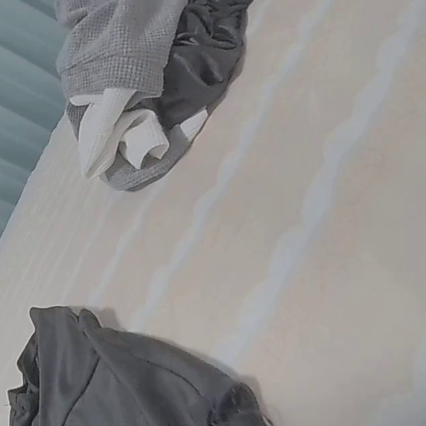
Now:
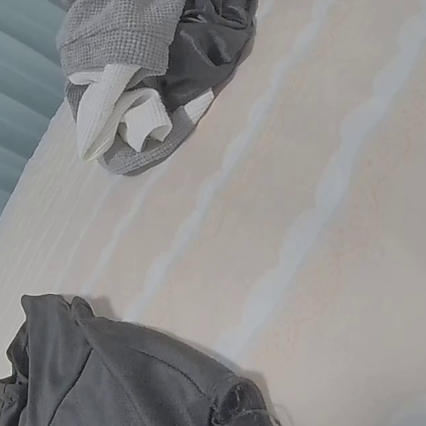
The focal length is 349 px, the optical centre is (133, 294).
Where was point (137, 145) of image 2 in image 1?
[136, 162]
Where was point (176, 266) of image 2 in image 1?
[176, 279]
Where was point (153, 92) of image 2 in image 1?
[150, 113]
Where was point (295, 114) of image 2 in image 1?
[283, 134]
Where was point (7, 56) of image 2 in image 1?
[6, 71]
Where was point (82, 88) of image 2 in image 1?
[82, 108]
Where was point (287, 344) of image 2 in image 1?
[277, 351]
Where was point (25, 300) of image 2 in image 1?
[34, 313]
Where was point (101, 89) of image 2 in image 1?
[101, 111]
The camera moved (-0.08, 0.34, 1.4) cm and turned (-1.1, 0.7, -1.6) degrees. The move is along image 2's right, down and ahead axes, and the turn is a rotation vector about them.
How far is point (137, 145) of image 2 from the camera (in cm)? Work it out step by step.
Match in image 1: (136, 162)
Lens distortion: too large to triangulate
Depth by eye: about 25.8 cm
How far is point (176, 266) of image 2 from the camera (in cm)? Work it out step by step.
Match in image 1: (176, 279)
Lens distortion: small
Corrected for the turn = (176, 279) rotated by (1.1, -0.7, 1.6) degrees = (172, 273)
Parallax in y = 273 - 266 = 7 px, too small to triangulate
Depth by eye: about 19.8 cm
